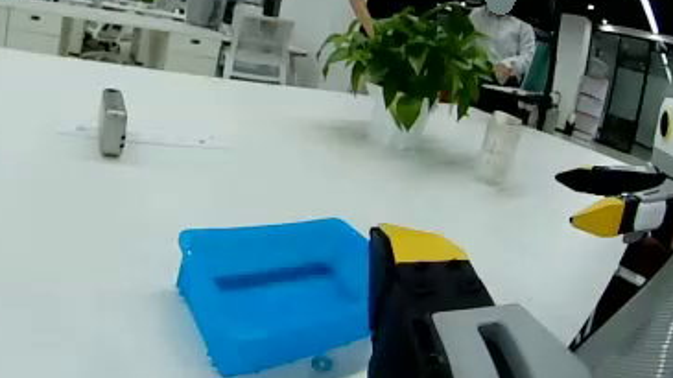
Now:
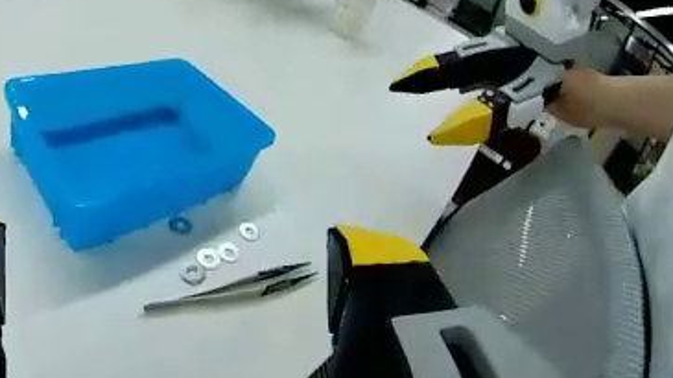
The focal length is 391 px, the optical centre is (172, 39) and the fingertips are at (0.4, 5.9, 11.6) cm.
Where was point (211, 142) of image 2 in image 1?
[358, 294]
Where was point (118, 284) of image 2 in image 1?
out of view
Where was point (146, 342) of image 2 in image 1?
out of view
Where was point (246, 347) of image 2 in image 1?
out of view
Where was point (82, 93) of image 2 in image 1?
[248, 246]
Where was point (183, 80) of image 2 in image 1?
[338, 238]
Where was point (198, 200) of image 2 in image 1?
[341, 342]
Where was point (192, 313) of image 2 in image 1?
out of view
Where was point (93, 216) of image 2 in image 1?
[244, 350]
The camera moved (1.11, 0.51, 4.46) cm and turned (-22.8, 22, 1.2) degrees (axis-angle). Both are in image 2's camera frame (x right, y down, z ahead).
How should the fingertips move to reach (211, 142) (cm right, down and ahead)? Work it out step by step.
Same point in image 1: (358, 294)
Lens distortion: too large to triangulate
Estimated depth ≈ 32.3 cm
Right of the camera ≈ 3.3 cm
Down from the camera ≈ 8.8 cm
From the fingertips = (right, down, depth) - fingertips = (3.3, 8.8, 32.3) - (0.4, 5.9, 11.6) = (2.9, 2.9, 20.7) cm
Between the fingers? no
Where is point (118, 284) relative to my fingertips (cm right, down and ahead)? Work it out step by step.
Same point in image 1: out of view, so can't triangulate
Estimated depth ≈ 19.0 cm
Right of the camera ≈ -3.0 cm
Down from the camera ≈ 14.0 cm
From the fingertips = (right, down, depth) - fingertips = (-3.0, 14.0, 19.0) - (0.4, 5.9, 11.6) = (-3.4, 8.1, 7.4) cm
Between the fingers? no
